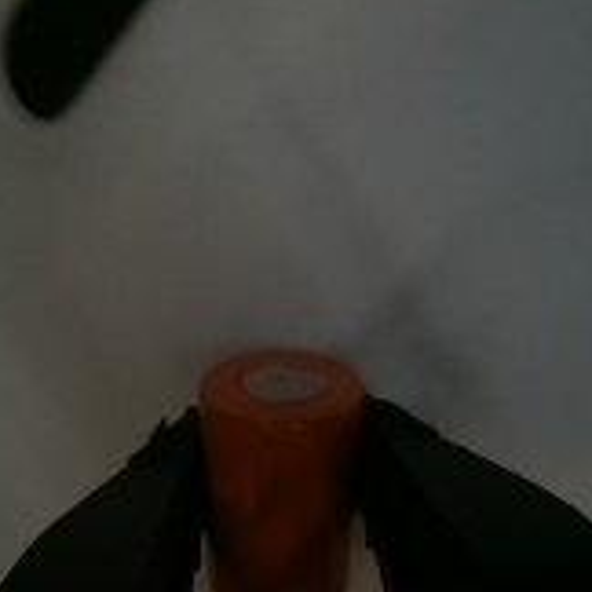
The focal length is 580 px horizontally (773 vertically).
**Is the camera more than 30 cm away from the spot at pixel (476,224)?**
no

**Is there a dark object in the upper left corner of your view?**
Yes, part of a dark object with a rounded end is in the upper left corner.

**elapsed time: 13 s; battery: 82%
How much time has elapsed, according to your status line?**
The elapsed time is 13 s.

**Estimate how far from the lens the spot at (476,115) is. (Unit: centimetres)**
14.8 cm

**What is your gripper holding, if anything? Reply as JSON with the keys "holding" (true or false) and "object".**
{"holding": true, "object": "orange cylindrical object with a pale round spot on its end"}

**Taking depth into account, what's the distance between the spot at (38,56) and the spot at pixel (476,224)? (Unit: centimetres)**
12.0 cm

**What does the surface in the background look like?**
A plain, dim whitish-grey surface

